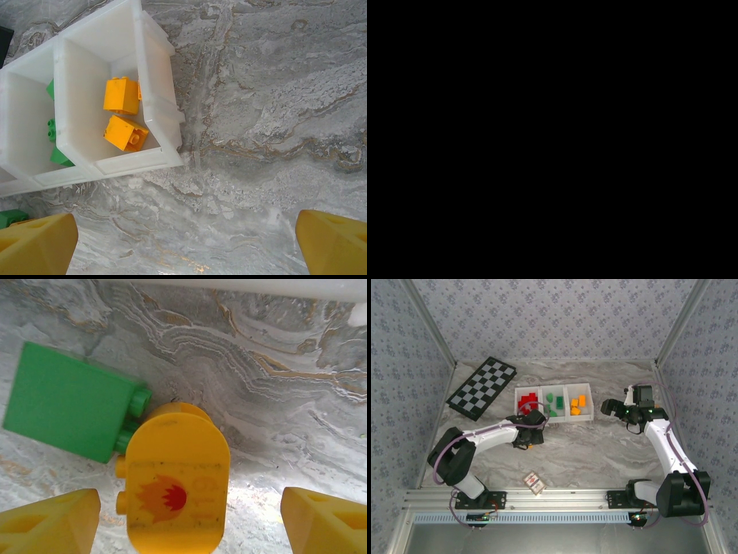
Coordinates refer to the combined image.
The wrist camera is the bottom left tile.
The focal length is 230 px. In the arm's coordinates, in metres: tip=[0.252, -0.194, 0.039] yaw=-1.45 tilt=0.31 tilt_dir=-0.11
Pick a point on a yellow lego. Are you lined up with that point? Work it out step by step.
Yellow lego: pixel (175, 479)
Going straight down, the gripper lands at: (189, 501)
Gap right in the picture ≈ -0.006 m
Gap up in the picture ≈ 0.013 m
Picture right, in the arm's axes = (cos(yaw), sin(yaw)) = (cos(-1.45), sin(-1.45)) = (0.121, -0.993)
Picture up, in the arm's axes = (-sin(yaw), cos(yaw)) = (0.993, 0.121)
Move = gap right · picture right + gap up · picture up = -0.006 · (0.121, -0.993) + 0.013 · (0.993, 0.121) = (0.012, 0.008) m
Goal = tip + move = (0.252, -0.194) + (0.012, 0.008) = (0.264, -0.186) m
Distance to move = √(0.012² + 0.008²) = 0.014 m
Lined up (within 0.02 m)? 0.014 < 0.02, so yes
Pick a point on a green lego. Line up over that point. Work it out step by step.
Green lego: pixel (69, 408)
Going straight down, the gripper lands at: (189, 501)
Gap right in the picture ≈ -0.042 m
Gap up in the picture ≈ 0.039 m
Picture right, in the arm's axes = (cos(yaw), sin(yaw)) = (cos(-1.45), sin(-1.45)) = (0.121, -0.993)
Picture up, in the arm's axes = (-sin(yaw), cos(yaw)) = (0.993, 0.121)
Move = gap right · picture right + gap up · picture up = -0.042 · (0.121, -0.993) + 0.039 · (0.993, 0.121) = (0.034, 0.046) m
Goal = tip + move = (0.252, -0.194) + (0.034, 0.046) = (0.286, -0.148) m
Distance to move = √(0.034² + 0.046²) = 0.057 m
Lined up before the move (within 0.02 m)? 0.057 ≥ 0.02, so no
